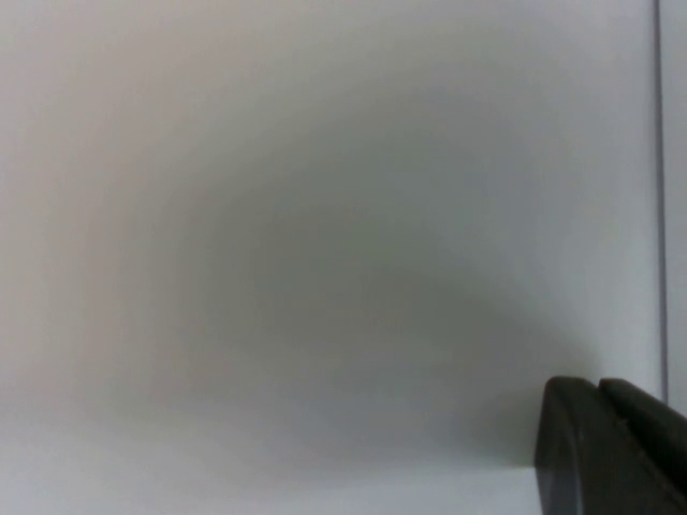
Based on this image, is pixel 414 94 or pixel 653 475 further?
pixel 414 94

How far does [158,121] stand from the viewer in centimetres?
12.0

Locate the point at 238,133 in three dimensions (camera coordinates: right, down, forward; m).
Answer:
(-0.019, -0.025, 0.122)

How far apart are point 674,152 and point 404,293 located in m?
0.060

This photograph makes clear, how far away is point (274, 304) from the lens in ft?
0.411

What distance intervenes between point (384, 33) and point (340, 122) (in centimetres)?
1.9

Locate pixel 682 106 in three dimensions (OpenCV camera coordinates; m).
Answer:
(0.067, -0.031, 0.128)

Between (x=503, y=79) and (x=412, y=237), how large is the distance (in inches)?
1.40

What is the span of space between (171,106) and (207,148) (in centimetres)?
1.0

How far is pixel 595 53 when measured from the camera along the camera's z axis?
0.425ft

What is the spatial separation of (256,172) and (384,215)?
1.03 inches

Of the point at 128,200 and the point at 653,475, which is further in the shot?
the point at 128,200

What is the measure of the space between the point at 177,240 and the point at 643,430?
84mm

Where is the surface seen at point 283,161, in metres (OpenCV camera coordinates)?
(-0.011, -0.020, 0.123)

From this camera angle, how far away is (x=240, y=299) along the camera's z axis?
0.407ft

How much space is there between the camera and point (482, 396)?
5.16 inches

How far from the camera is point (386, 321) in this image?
12.8 cm

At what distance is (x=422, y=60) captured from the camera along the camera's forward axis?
4.98 inches

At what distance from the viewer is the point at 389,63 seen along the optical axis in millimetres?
126

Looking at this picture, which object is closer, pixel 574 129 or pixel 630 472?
pixel 630 472

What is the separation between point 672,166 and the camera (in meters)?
0.130
